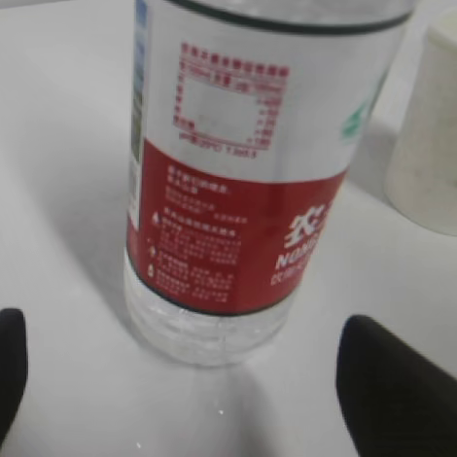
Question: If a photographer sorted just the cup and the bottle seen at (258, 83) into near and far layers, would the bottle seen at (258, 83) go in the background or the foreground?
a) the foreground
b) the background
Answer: a

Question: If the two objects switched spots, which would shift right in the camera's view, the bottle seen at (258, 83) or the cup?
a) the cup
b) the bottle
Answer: b

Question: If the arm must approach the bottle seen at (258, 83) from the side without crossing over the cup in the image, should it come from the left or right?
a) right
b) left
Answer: b

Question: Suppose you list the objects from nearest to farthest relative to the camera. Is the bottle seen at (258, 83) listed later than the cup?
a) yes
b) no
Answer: b

